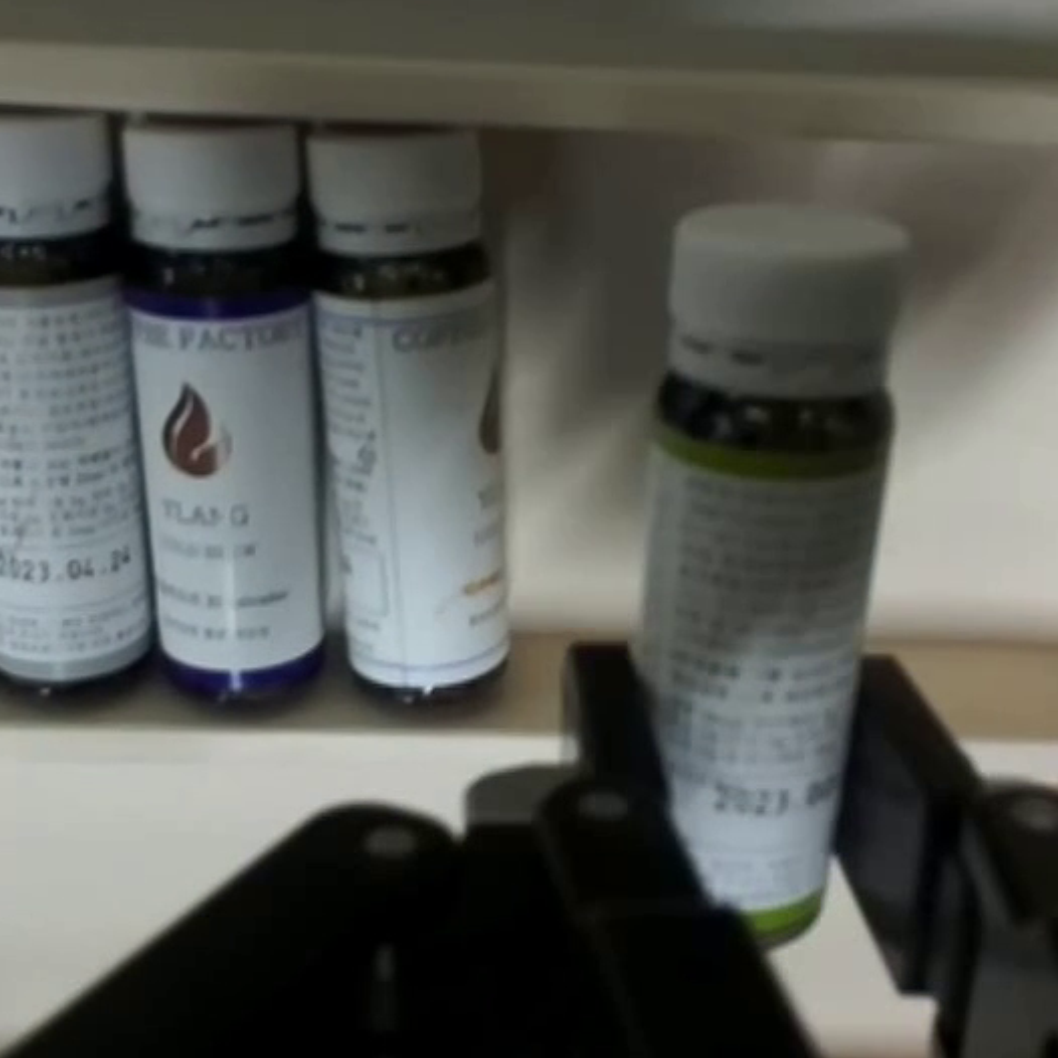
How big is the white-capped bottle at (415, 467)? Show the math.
Real size ≈ 7.8 cm
Edges: (398, 129), (428, 700)
Apparent size = sqrt((428 - 398)^2 + (700 - 129)^2) = 572 px
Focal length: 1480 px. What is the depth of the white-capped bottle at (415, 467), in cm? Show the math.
Depth = focal length * real size / apparent size = 1480 * 7.8 / 572 = 20.2 cm
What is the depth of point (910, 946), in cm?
14.1
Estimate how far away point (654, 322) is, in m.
0.21
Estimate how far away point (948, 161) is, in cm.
20.1
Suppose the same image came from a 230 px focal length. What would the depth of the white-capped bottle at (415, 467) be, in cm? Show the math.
Depth = focal length * real size / apparent size = 230 * 7.8 / 572 = 3.1 cm
